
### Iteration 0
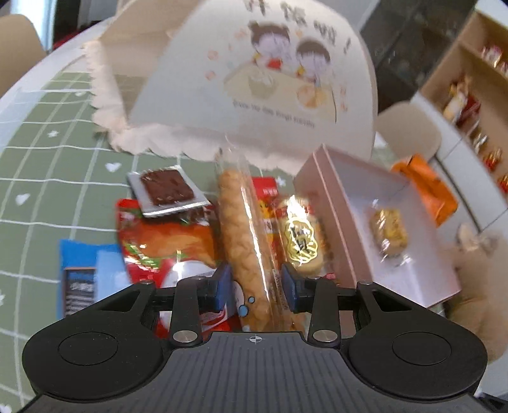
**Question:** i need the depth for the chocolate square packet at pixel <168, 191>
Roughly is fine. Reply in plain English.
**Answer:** The chocolate square packet at pixel <168, 191> appears at a camera distance of 204 millimeters.

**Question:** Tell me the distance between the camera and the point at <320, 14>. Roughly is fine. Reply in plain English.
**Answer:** The depth at the point at <320, 14> is 262 millimeters.

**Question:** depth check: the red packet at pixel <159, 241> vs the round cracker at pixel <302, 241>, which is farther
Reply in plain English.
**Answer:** From the camera's viewpoint, the farther of the red packet at pixel <159, 241> and the round cracker at pixel <302, 241> is the round cracker.

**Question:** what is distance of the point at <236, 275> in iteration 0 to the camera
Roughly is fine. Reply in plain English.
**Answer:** Looking through the camera, the point at <236, 275> in iteration 0 is about 158 millimeters away.

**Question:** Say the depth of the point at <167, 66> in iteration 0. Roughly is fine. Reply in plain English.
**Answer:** In camera coordinates, the point at <167, 66> in iteration 0 has a depth of 225 millimeters.


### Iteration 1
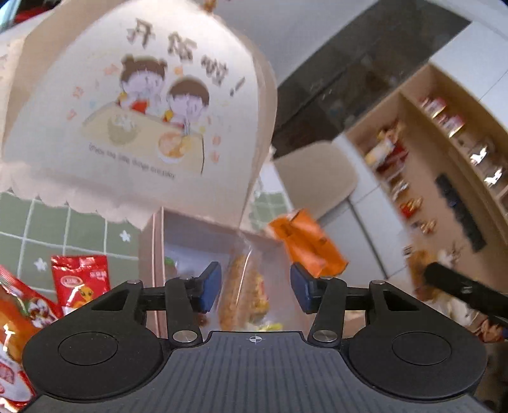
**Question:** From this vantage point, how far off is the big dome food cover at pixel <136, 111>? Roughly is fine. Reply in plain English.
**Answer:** The camera sees the big dome food cover at pixel <136, 111> at a depth of 234 millimeters.


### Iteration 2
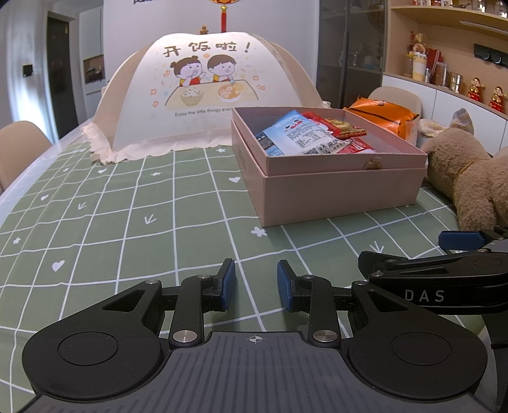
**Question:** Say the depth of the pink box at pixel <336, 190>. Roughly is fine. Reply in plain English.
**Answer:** The z-distance from the camera to the pink box at pixel <336, 190> is 209 millimeters.

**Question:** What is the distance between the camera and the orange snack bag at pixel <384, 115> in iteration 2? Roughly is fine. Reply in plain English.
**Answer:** Judging by eye, the orange snack bag at pixel <384, 115> in iteration 2 is 384 millimeters from the camera.

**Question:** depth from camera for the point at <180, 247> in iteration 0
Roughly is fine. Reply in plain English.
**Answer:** The depth at the point at <180, 247> in iteration 0 is 173 millimeters.

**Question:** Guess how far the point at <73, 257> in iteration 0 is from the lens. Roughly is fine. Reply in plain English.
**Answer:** The distance between the lens and the point at <73, 257> in iteration 0 is 138 millimeters.

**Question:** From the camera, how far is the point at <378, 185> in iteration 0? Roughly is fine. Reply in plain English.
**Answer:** Measured from the camera, the point at <378, 185> in iteration 0 is 318 millimeters away.

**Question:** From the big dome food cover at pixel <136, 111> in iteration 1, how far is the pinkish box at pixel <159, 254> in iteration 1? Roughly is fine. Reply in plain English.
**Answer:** The actual distance between the big dome food cover at pixel <136, 111> in iteration 1 and the pinkish box at pixel <159, 254> in iteration 1 is close to 165 millimeters.

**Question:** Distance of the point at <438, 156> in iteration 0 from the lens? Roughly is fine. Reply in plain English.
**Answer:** From where the picture was taken, the point at <438, 156> in iteration 0 is about 929 millimeters away.

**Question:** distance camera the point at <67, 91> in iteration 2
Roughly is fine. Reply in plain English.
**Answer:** The image puts the point at <67, 91> in iteration 2 at a depth of 2453 millimeters.

